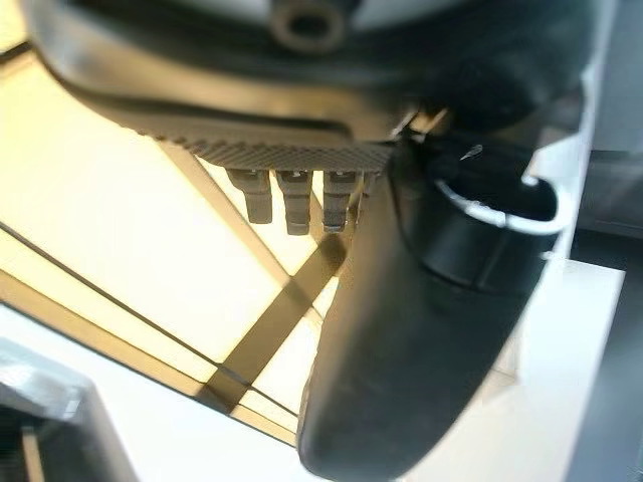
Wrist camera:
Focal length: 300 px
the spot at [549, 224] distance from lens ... 4.8 centimetres
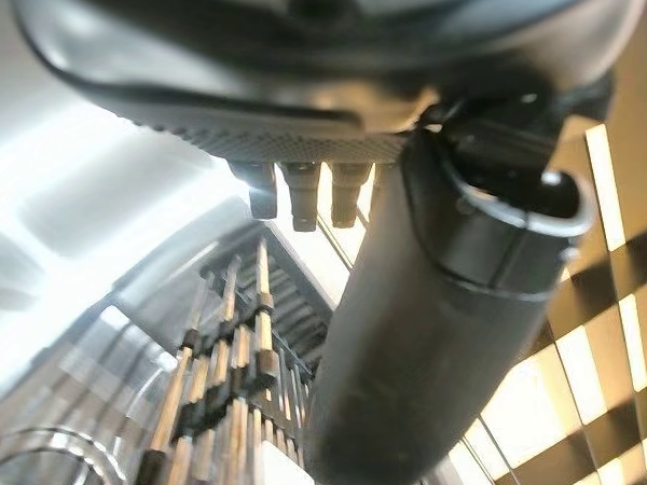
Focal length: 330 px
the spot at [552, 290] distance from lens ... 5.8 centimetres
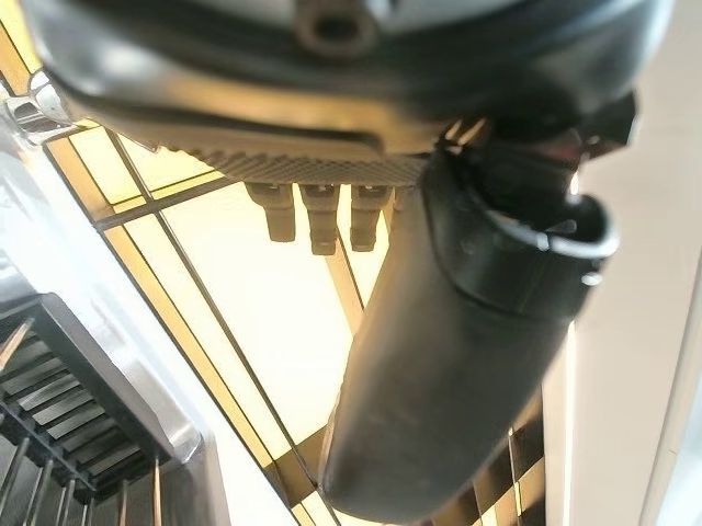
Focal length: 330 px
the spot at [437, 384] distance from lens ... 6.6 centimetres
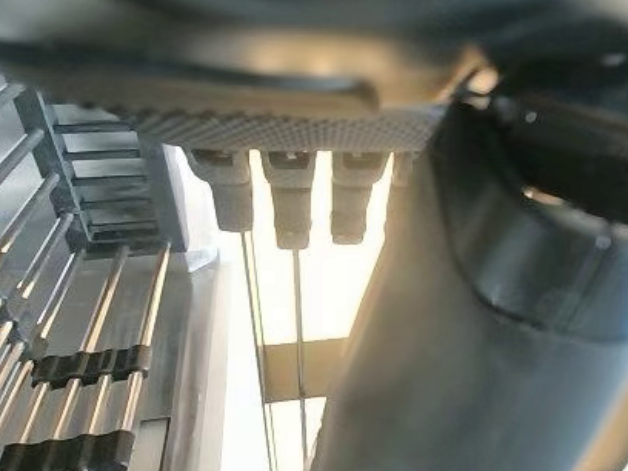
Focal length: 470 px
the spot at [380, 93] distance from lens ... 6.2 centimetres
